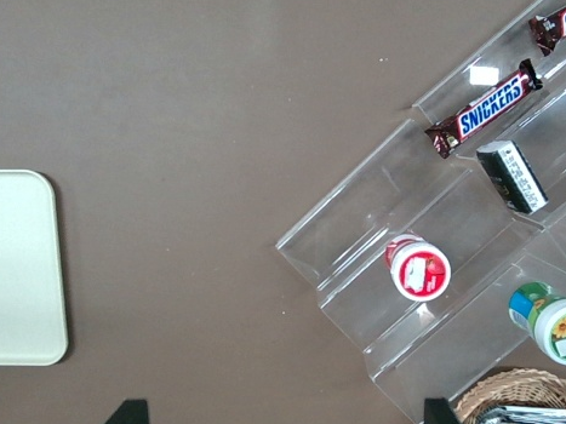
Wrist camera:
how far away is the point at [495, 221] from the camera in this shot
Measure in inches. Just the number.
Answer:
23.3
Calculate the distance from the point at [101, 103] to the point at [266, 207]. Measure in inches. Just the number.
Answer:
9.4
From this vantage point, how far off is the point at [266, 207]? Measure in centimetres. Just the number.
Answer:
61.5
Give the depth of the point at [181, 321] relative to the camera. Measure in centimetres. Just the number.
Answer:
64.3
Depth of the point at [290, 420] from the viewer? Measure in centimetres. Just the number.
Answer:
64.5
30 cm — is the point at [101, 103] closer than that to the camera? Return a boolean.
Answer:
False
